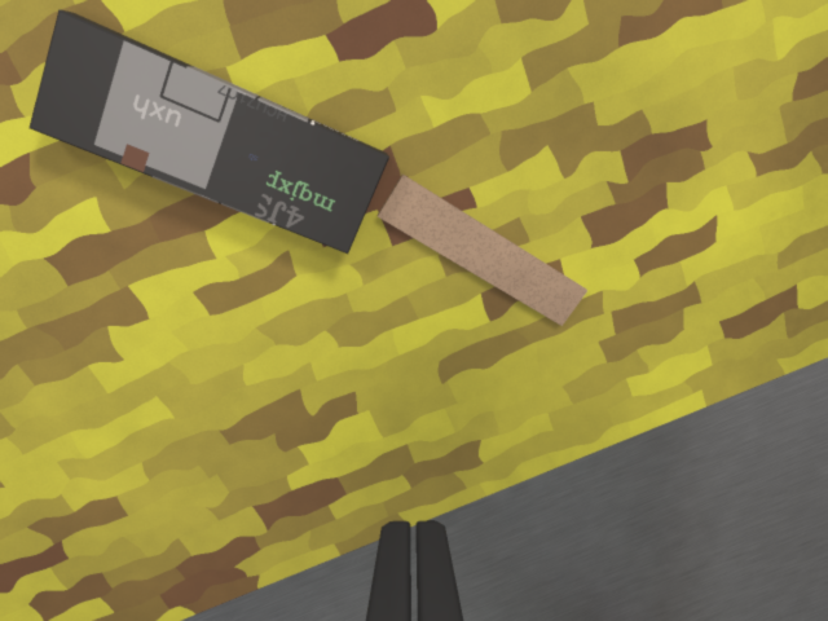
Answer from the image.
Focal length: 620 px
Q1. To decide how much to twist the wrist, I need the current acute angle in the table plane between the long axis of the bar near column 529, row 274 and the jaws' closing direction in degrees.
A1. 33°

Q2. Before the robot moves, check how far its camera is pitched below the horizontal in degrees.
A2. 67°

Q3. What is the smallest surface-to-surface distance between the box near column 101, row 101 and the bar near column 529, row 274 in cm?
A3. 0.8 centimetres

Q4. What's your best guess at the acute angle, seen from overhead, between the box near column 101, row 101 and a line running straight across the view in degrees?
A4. 25°

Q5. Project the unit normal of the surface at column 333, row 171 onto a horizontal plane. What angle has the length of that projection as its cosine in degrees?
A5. 90°

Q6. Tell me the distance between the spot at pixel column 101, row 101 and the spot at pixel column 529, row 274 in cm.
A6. 21.3 centimetres

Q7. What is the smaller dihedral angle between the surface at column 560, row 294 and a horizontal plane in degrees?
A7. 0°

